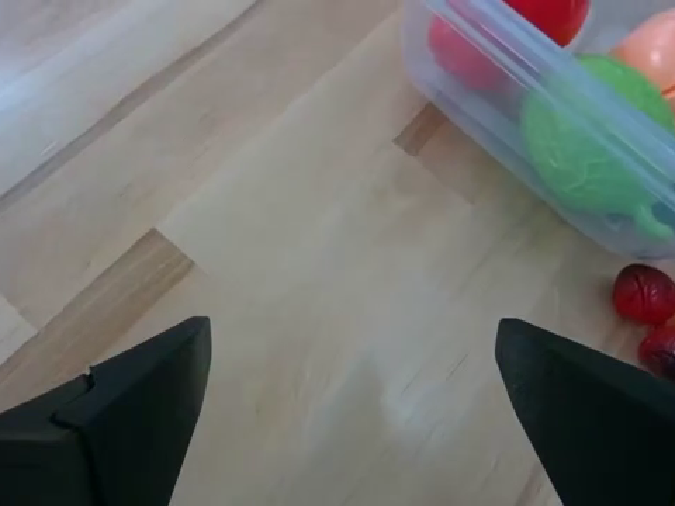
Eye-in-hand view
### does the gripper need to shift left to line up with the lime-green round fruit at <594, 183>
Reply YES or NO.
NO

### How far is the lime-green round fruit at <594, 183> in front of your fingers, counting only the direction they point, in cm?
About 6.9 cm along the axis.

